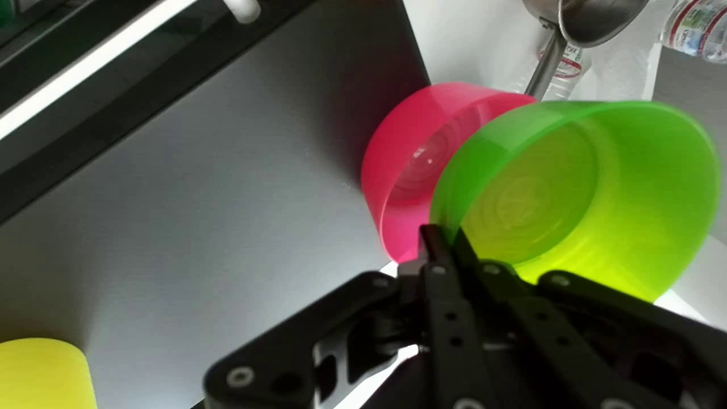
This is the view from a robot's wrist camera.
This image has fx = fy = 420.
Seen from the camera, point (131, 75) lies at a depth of 0.20 m.
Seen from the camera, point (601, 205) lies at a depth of 0.21 m.
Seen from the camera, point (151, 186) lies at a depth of 0.20 m.
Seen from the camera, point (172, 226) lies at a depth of 0.22 m.
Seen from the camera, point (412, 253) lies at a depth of 0.25 m.
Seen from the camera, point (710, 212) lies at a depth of 0.18 m.
